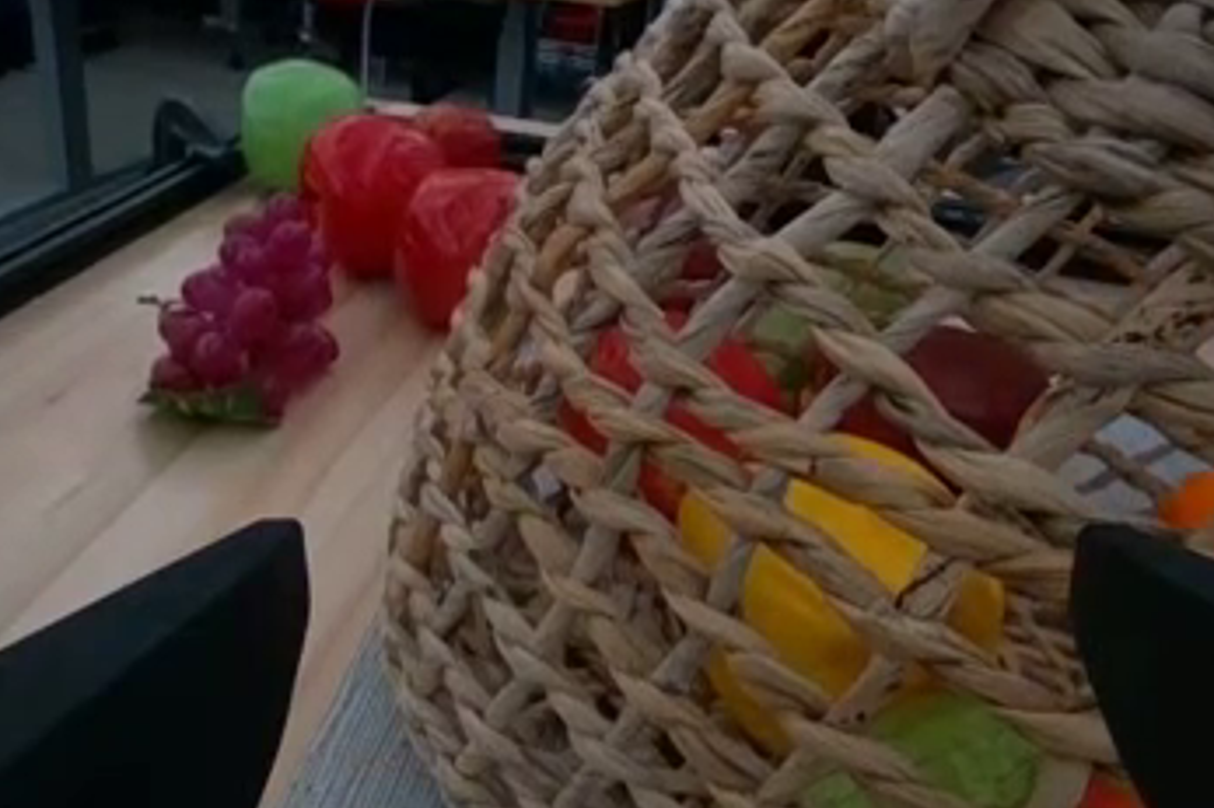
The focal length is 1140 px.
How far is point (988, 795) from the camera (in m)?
0.169
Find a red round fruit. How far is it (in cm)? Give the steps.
Pixel: (463, 201)
Edge pixels: (410, 295), (479, 173)
Size in pixels = sqrt((479 - 410)^2 + (295 - 173)^2) = 140 px
Real size: about 6.7 cm
Distance from the camera = focal length * real size / size in pixels = 1140 * 6.7 / 140 = 54.6 cm
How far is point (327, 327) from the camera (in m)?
0.538
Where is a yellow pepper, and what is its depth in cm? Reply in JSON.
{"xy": [788, 613], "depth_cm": 18.3}
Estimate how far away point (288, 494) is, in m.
0.406
